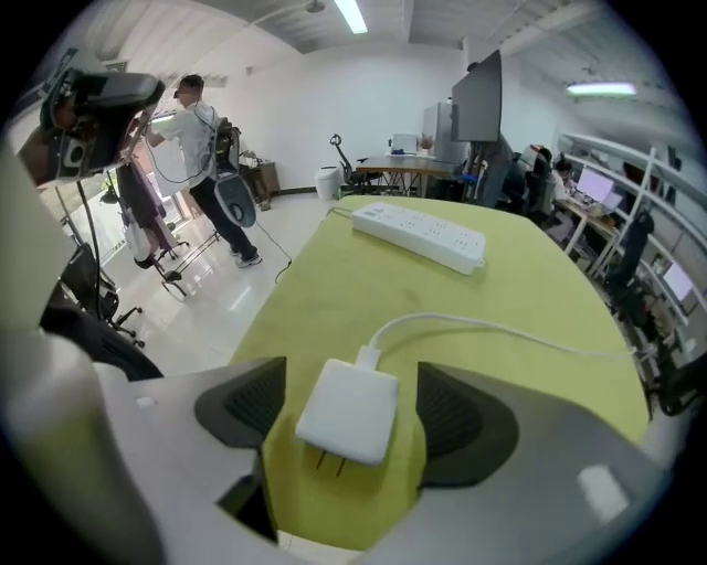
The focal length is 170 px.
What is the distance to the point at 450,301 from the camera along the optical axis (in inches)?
6.52

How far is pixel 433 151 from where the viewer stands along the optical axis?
1.85m

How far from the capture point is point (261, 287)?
1.36 meters

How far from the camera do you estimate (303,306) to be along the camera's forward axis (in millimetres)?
178

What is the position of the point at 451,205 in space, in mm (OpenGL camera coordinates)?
(264, 201, -385)

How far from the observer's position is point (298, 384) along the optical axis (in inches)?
4.63

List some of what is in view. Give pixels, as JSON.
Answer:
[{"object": "charger", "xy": [345, 403]}]

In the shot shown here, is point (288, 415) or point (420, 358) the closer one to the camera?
point (288, 415)

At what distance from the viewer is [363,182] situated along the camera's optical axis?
2.57 m

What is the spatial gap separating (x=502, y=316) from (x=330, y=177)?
310.8cm

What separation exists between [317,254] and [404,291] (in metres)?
0.14

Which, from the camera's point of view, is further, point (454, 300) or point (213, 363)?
point (213, 363)

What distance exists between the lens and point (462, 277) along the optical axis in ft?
0.63

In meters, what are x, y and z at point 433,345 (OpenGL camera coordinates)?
(0.071, -0.058, -0.133)

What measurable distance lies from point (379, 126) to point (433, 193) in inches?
59.97

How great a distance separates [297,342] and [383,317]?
8.6 centimetres

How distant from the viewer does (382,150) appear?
243.9 centimetres

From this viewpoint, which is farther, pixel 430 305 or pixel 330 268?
pixel 330 268
